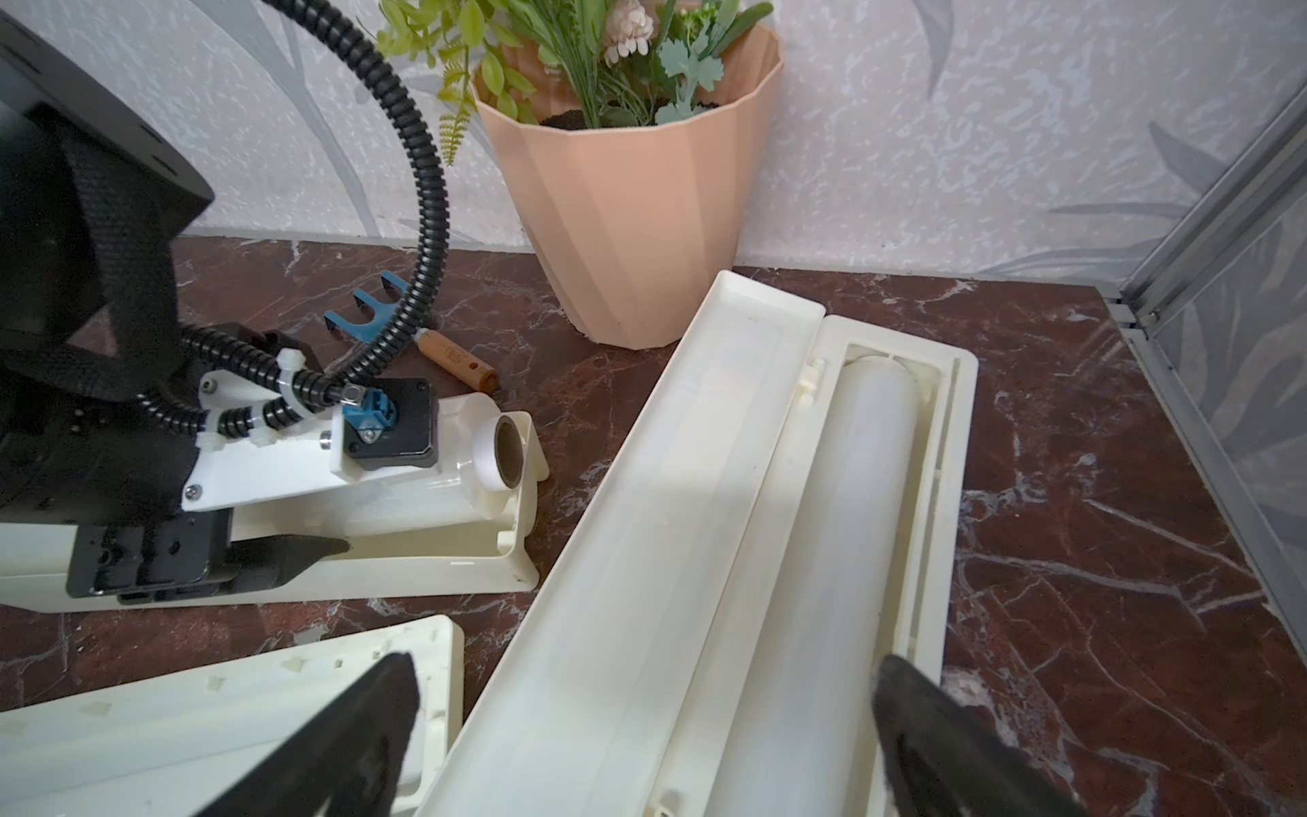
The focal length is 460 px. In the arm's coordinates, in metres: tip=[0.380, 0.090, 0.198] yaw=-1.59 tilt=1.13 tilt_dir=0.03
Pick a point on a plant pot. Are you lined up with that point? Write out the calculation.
Plant pot: pixel (633, 199)
Going straight down, the gripper lands at: (667, 733)
Offset right in the picture ≈ -0.011 m
Offset up in the picture ≈ 0.240 m
Picture right, in the arm's axes = (cos(yaw), sin(yaw)) = (cos(-1.59), sin(-1.59)) = (-0.019, -1.000)
Picture up, in the arm's axes = (-sin(yaw), cos(yaw)) = (1.000, -0.019)
Move = offset right × picture right + offset up × picture up = -0.011 × (-0.019, -1.000) + 0.240 × (1.000, -0.019) = (0.240, 0.006) m
New position = tip + move = (0.380, 0.090) + (0.240, 0.006) = (0.620, 0.096) m
Distance to move = √(0.240² + 0.006²) = 0.240 m
Lined up (within 0.02 m)? 0.240 ≥ 0.02, so no
